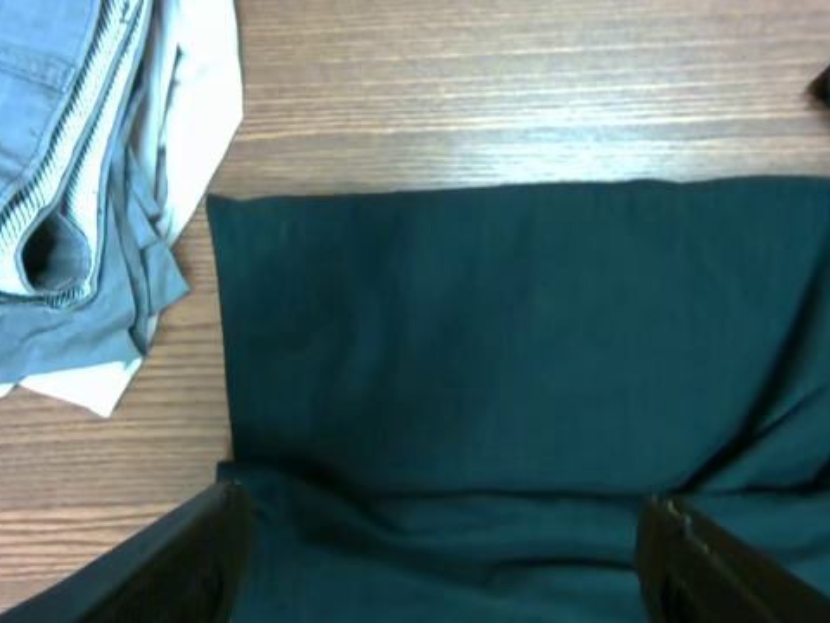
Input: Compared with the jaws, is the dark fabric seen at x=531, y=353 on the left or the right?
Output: right
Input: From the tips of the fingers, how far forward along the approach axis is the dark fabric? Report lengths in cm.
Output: roughly 21.4 cm
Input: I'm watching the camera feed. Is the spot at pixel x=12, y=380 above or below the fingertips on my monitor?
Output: above
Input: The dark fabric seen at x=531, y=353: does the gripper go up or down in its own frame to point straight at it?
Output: down
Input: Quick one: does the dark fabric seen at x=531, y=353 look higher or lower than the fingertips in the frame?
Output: higher
